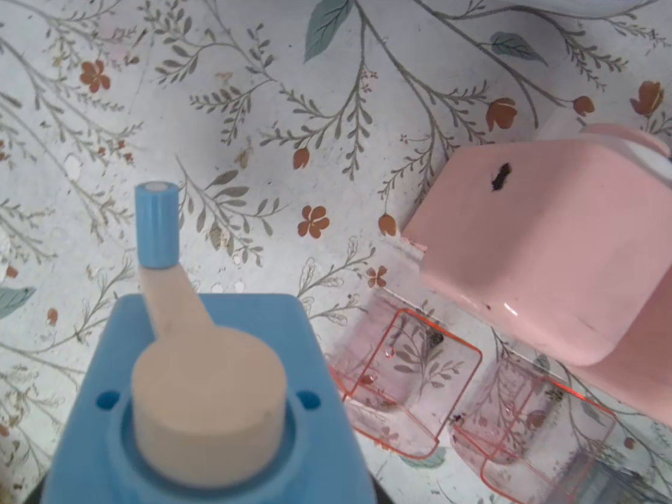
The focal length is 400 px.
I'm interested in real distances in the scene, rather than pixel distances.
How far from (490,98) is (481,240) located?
0.090m

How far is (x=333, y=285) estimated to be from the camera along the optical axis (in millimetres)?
223

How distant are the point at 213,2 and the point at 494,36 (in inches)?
5.36

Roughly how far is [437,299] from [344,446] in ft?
0.581

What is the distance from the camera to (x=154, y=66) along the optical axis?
174 mm

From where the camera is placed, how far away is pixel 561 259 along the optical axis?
0.521 feet

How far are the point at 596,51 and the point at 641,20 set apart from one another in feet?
0.077

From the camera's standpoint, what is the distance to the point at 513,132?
235 millimetres

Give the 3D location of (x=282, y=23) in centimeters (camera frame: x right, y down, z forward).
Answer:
(-2.7, -10.2, 18.9)

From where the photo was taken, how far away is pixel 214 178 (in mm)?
193

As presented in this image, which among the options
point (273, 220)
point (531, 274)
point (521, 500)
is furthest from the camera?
point (521, 500)

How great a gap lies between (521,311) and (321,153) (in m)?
0.105

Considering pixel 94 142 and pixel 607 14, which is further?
pixel 607 14

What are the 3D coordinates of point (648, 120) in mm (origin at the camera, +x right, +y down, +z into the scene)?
(148, -62, 255)

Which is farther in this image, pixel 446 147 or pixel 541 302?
pixel 446 147

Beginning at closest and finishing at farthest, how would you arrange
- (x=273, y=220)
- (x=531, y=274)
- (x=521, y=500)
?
(x=531, y=274), (x=273, y=220), (x=521, y=500)

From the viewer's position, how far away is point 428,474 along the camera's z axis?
10.41 inches

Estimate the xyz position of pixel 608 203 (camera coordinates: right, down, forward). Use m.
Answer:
(0.082, -0.015, 0.159)

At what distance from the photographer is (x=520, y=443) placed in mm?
277

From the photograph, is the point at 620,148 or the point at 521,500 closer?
the point at 620,148

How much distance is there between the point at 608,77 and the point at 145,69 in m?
0.227

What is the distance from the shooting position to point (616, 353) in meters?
0.211

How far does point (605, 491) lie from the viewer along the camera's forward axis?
276 mm
